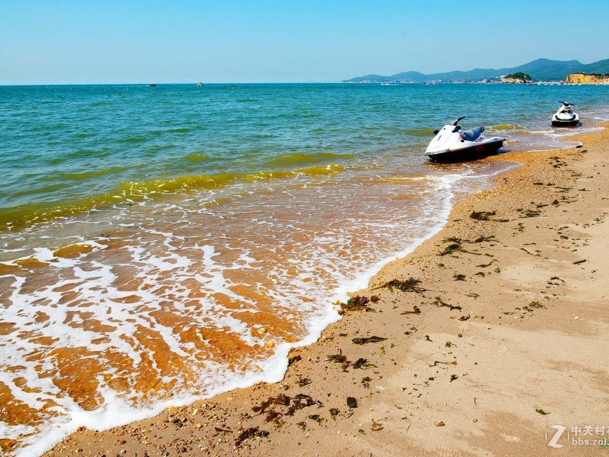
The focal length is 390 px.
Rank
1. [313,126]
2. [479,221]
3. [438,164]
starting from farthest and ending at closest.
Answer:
[313,126] > [438,164] > [479,221]

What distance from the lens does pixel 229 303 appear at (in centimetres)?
561

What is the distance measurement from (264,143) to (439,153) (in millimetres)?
9127

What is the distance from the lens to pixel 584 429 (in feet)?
10.1

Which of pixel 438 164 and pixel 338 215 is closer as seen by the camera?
pixel 338 215

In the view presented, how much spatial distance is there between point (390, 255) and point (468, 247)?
4.66 ft

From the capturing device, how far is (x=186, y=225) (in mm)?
9314

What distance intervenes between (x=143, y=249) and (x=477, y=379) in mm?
6423

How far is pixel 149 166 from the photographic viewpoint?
15696 millimetres

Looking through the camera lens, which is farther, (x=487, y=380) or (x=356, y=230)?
(x=356, y=230)

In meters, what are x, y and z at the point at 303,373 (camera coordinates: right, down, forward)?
(-0.01, 1.50, 4.07)

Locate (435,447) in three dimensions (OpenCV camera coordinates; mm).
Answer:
(1015, 1696, 3026)

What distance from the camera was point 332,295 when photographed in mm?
5670

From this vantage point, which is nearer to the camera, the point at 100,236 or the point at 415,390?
the point at 415,390

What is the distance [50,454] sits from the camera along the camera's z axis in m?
3.32

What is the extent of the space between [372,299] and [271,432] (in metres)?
2.52

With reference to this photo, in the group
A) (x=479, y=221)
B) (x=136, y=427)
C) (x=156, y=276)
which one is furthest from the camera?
(x=479, y=221)

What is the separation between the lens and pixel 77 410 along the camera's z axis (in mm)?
3768

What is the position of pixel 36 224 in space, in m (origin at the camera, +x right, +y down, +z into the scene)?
(-6.46, -0.10, 9.65)

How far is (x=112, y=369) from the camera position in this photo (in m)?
4.34

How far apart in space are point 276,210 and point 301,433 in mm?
7376

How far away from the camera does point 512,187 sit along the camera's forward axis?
37.0 ft

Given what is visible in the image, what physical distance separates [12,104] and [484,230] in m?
54.9
